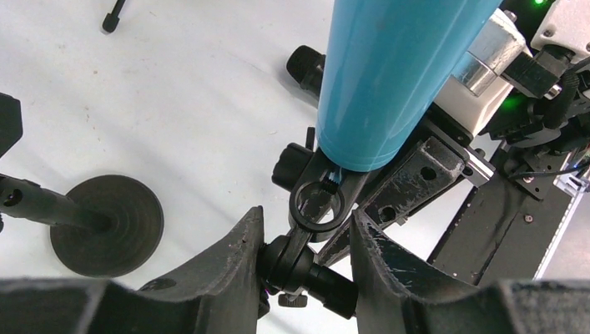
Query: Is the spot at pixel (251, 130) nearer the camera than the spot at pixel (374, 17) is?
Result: nope
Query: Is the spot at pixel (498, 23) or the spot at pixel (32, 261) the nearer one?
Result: the spot at pixel (498, 23)
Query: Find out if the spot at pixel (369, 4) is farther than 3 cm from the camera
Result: yep
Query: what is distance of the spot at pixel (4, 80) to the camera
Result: 42.9 cm
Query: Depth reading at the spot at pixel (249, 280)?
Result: 9.2 cm
